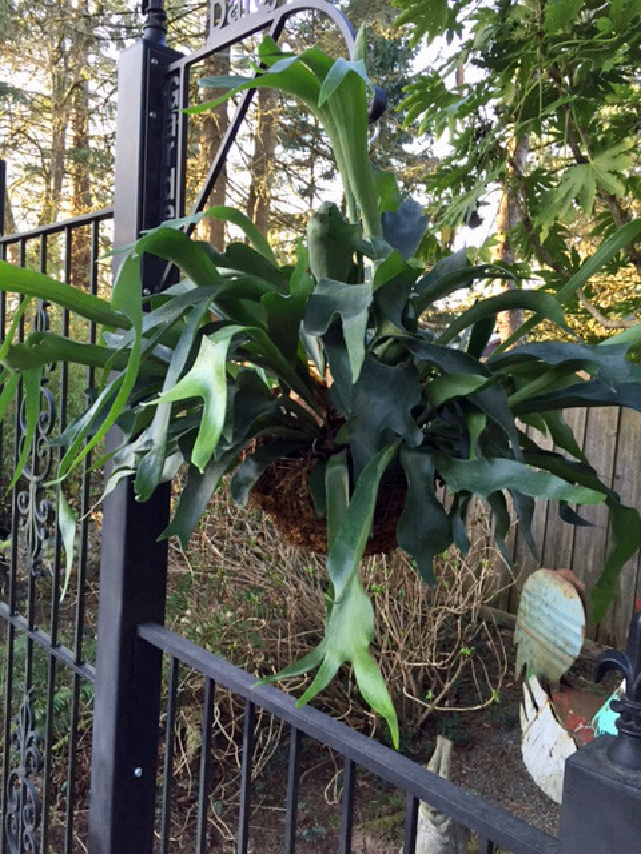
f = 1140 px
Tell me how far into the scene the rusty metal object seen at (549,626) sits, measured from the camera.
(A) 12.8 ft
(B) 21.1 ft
A
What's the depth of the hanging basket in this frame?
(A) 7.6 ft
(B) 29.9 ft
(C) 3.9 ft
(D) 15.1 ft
A
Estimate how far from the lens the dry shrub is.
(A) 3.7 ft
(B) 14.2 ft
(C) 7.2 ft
B
